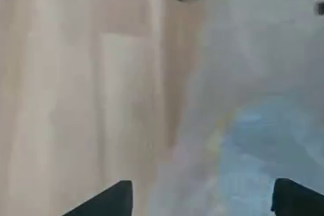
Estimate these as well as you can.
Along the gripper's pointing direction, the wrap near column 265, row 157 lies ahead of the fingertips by 16 cm.
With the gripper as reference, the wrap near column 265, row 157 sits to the right.
